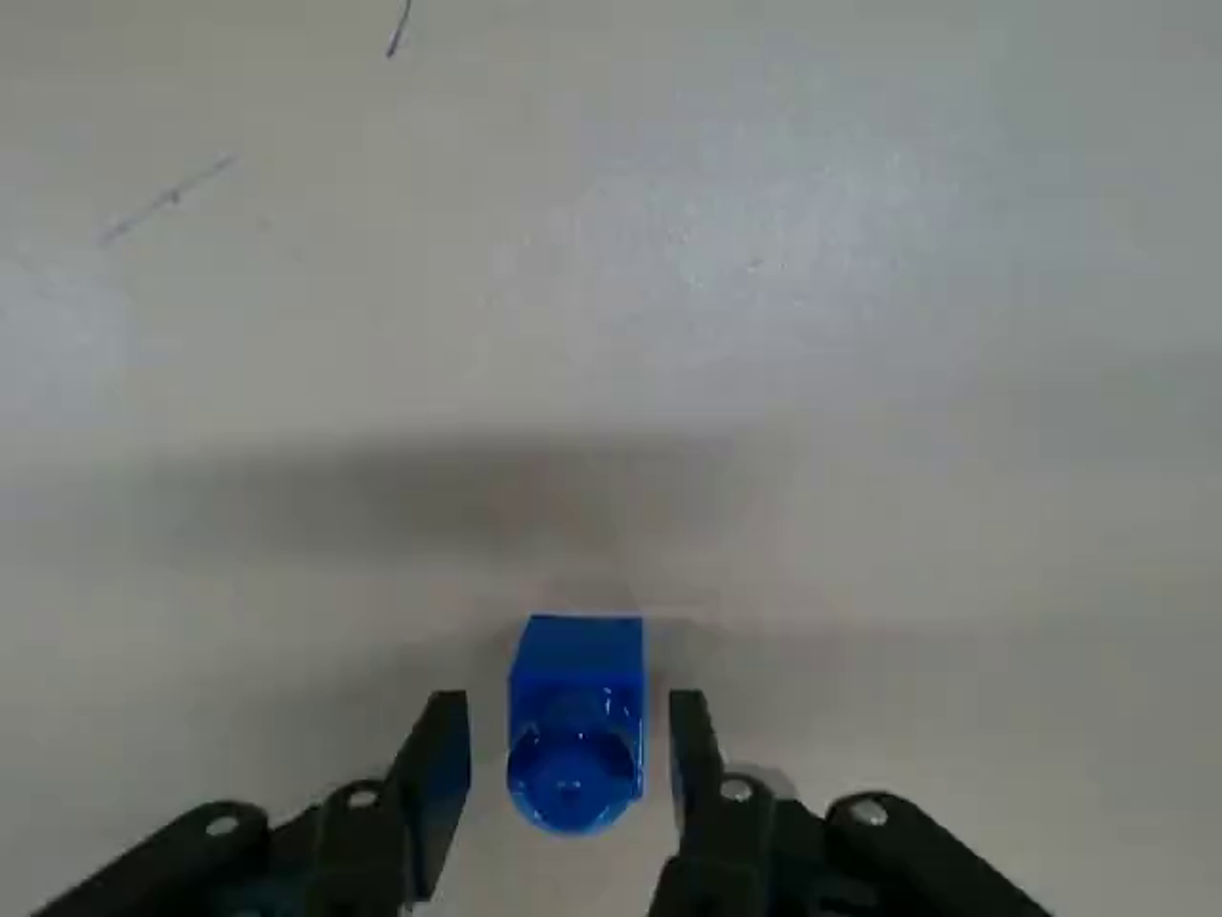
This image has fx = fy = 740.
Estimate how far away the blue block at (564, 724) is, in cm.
15.8
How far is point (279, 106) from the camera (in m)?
0.18
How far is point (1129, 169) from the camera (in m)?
0.18
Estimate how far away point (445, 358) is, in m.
0.19
